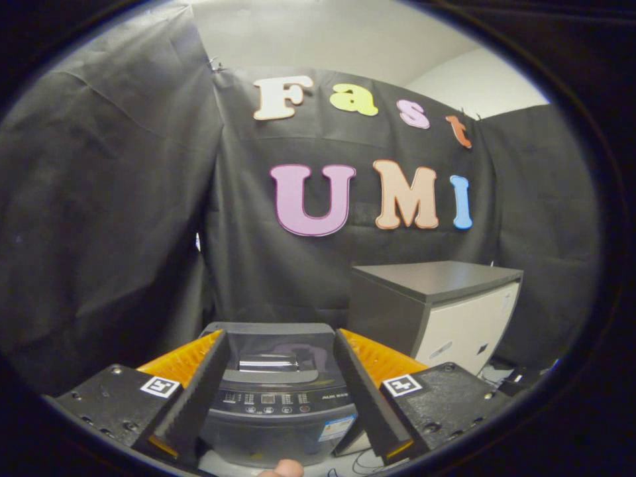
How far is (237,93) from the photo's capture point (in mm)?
645

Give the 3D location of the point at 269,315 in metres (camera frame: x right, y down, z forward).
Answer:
(-0.159, 0.299, 0.676)

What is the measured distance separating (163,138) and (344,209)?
0.604 m

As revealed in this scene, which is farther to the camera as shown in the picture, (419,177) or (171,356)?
(419,177)

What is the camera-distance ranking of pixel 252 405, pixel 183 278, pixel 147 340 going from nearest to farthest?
pixel 252 405, pixel 147 340, pixel 183 278

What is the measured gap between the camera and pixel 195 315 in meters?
0.517

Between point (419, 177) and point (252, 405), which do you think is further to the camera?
point (419, 177)

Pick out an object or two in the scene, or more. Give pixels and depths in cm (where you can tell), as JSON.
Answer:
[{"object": "pale reflective handle strip", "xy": [267, 362], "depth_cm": 40.5}, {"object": "black cloth wall", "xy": [124, 218], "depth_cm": 29.0}, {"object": "sticker", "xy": [337, 428]}, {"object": "boxy cabinet", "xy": [442, 311], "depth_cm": 27.6}, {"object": "small dark-grey top-loading washing machine", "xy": [277, 391], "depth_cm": 31.4}]

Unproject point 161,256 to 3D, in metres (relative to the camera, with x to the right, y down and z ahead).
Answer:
(-0.367, 0.047, 0.415)

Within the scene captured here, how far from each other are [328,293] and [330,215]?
0.300 metres

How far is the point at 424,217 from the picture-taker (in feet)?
2.621

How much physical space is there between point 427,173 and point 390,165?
0.196 metres

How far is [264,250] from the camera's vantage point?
672 mm

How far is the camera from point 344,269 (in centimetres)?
72.5

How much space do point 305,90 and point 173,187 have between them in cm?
70.1

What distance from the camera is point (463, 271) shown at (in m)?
0.398

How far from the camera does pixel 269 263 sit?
26.61 inches

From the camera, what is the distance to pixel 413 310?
0.285 meters
